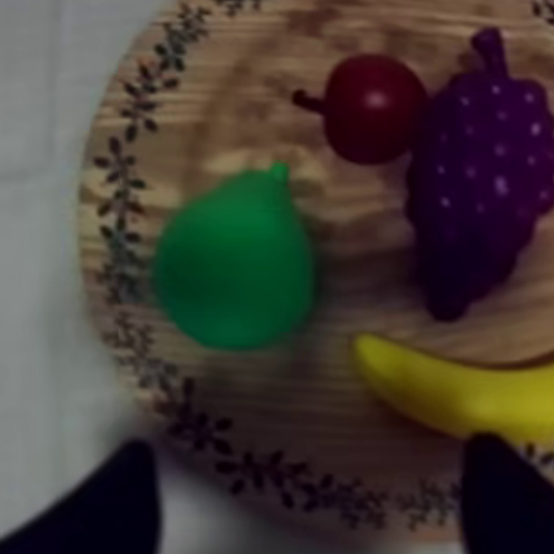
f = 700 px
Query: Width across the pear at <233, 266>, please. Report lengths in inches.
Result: About 2.4 inches.
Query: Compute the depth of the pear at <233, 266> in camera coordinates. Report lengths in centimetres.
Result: About 25.5 centimetres.
